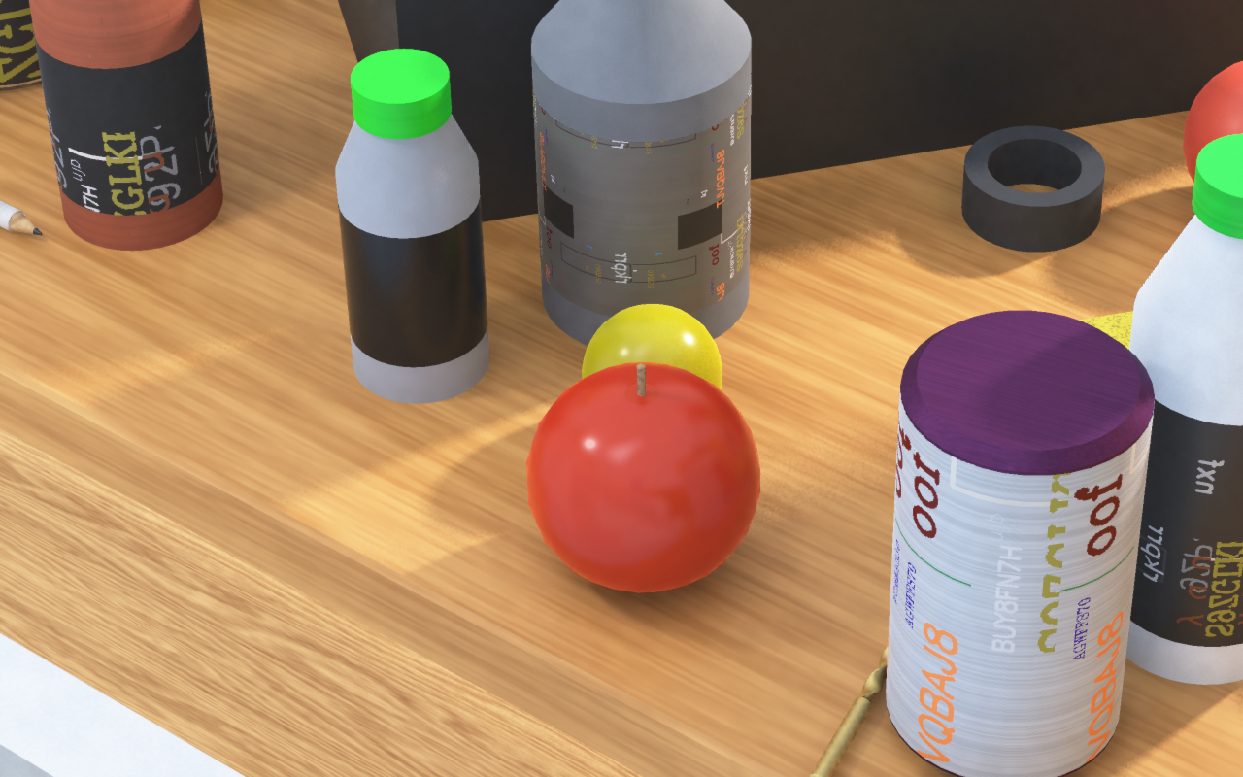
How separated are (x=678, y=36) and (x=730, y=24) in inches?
0.95

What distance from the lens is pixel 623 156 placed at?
3.209ft

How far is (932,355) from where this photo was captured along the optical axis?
82.9 cm

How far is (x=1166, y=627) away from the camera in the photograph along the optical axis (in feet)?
2.939

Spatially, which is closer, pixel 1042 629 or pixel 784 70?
pixel 1042 629

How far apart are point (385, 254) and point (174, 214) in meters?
0.128

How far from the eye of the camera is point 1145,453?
819 millimetres

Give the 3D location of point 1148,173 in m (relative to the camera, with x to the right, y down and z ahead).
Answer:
(0.184, -0.075, 1.101)

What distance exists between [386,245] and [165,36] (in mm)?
121

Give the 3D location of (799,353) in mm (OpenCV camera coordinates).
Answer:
(58, -12, 1027)

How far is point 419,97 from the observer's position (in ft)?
3.112

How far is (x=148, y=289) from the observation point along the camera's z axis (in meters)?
1.060

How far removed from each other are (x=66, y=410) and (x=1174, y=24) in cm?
40.6

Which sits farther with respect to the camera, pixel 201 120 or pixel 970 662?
pixel 201 120

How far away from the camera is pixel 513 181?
1.079 m

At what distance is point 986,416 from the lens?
0.810m

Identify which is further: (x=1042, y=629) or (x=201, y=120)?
(x=201, y=120)
